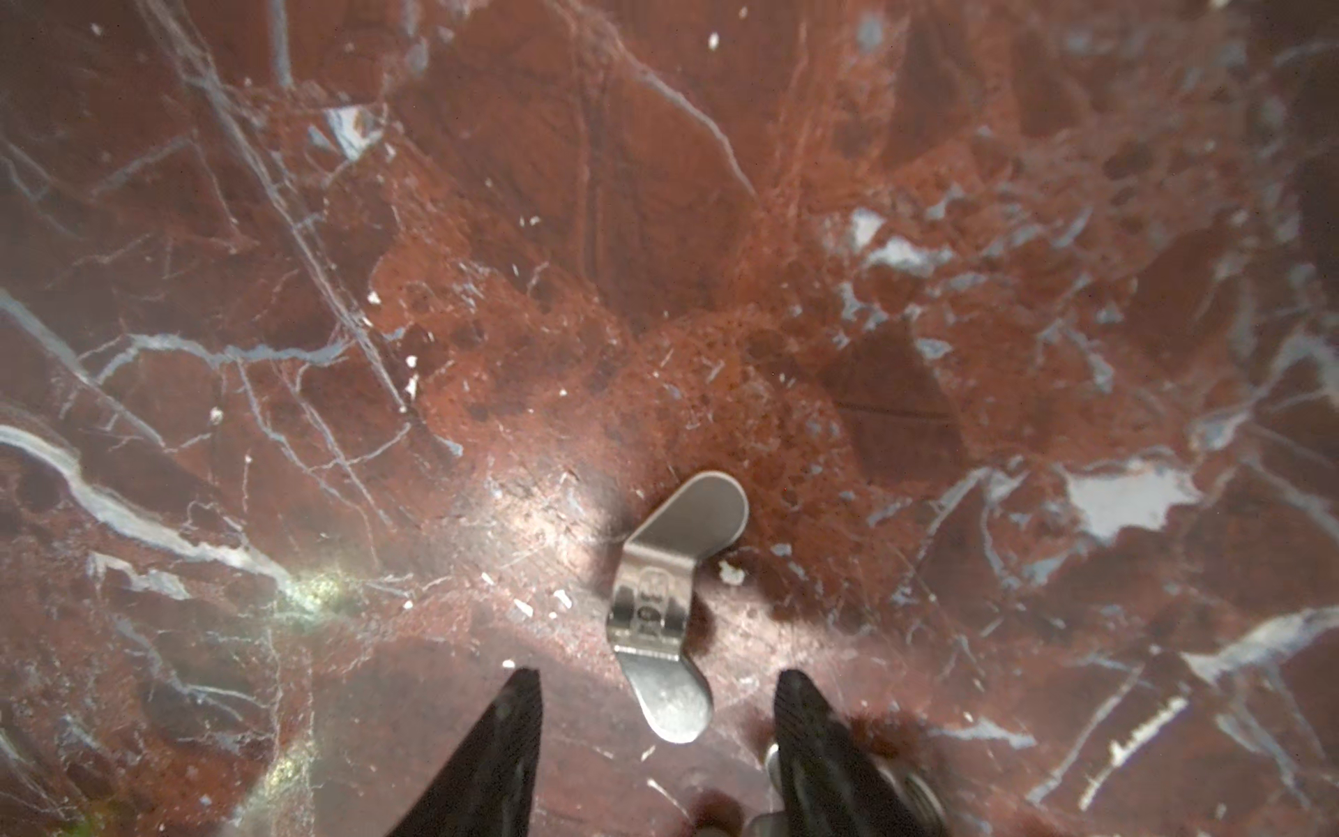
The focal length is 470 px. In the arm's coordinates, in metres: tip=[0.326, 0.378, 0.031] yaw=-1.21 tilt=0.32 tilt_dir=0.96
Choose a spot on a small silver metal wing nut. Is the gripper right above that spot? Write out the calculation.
Small silver metal wing nut: pixel (655, 602)
Where the gripper would land: (662, 670)
Offset right in the image ≈ -0.002 m
Offset up in the image ≈ 0.016 m
Image right, in the arm's axes = (cos(yaw), sin(yaw)) = (cos(-1.21), sin(-1.21)) = (0.353, -0.936)
Image up, in the arm's axes = (-sin(yaw), cos(yaw)) = (0.936, 0.353)
Move = offset right × image right + offset up × image up = -0.002 × (0.353, -0.936) + 0.016 × (0.936, 0.353) = (0.014, 0.008) m
Goal = tip + move = (0.326, 0.378) + (0.014, 0.008) = (0.340, 0.386) m
Distance to move = √(0.014² + 0.008²) = 0.016 m
Lined up (within 0.02 m)? 0.016 < 0.02, so yes
